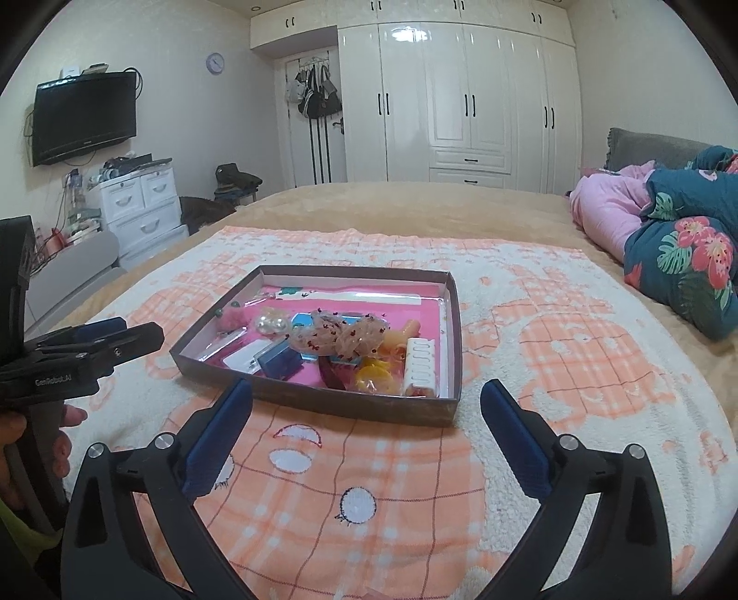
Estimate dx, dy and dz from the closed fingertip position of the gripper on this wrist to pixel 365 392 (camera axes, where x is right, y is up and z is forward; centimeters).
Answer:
(-0.2, -3.9, 10.4)

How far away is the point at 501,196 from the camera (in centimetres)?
121.2

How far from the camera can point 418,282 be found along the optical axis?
1.305ft

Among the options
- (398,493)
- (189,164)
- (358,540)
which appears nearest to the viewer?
(358,540)

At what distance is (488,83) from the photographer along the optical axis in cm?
182.8

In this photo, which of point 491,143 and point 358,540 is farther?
point 491,143

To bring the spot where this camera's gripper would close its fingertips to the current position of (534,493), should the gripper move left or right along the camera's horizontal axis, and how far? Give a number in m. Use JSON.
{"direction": "right", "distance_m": 0.047}

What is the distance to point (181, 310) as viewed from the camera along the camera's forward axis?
1.295 ft

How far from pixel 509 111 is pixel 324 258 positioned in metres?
2.59

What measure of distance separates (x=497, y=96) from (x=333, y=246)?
2.54 meters

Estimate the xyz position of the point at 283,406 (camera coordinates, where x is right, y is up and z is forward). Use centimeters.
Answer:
(-7.7, -9.6, 24.4)

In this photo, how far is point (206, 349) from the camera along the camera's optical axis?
0.32m

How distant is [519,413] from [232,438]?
9.9cm

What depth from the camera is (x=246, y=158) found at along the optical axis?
2476 mm

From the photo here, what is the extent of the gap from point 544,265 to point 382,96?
2473 mm

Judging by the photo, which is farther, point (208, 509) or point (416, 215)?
point (416, 215)

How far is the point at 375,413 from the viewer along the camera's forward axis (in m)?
0.22

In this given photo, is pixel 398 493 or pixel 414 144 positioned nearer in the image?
pixel 398 493

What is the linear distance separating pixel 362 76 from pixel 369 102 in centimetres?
29.5

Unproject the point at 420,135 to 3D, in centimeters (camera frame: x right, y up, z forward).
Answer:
(50.0, 155.3, 226.0)

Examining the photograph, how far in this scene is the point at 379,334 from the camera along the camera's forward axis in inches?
9.20

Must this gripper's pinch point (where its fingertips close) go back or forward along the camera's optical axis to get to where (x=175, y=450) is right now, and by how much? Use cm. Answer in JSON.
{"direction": "back", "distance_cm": 7.2}

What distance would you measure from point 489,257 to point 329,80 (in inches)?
124.11

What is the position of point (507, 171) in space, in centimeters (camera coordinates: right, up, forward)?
(133.0, 124.2, 223.1)

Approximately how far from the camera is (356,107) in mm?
2228

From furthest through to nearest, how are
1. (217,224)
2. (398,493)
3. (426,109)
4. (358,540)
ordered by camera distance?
(426,109), (217,224), (398,493), (358,540)

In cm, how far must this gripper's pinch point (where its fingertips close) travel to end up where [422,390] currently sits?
9.6
